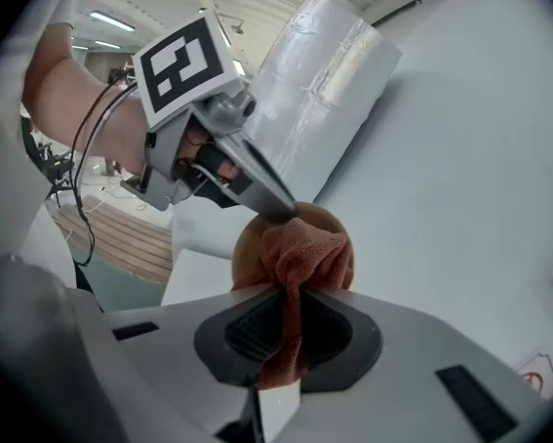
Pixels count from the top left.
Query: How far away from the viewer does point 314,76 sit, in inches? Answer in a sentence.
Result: The estimated depth of point 314,76 from the camera is 11.5 inches.
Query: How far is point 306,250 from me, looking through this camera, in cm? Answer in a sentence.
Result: The depth of point 306,250 is 10.0 centimeters.
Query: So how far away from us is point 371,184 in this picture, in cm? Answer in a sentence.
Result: The distance between the lens and point 371,184 is 37.0 centimeters.
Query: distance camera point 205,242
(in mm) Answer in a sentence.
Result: Measured from the camera, point 205,242 is 505 millimeters away.
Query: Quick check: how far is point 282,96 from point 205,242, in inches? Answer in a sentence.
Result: From point 282,96 to point 205,242 it is 20.8 inches.
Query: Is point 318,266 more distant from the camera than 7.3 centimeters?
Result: yep
